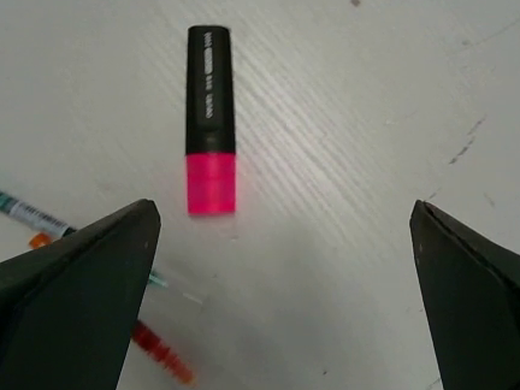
What left-right shift would put the TCP in line with the pink-ended black highlighter (metres)? A rough figure will do. 0.04 m left
What's the remaining forward stroke to the pink-ended black highlighter (metres)? A rough figure will do. Roughly 0.09 m
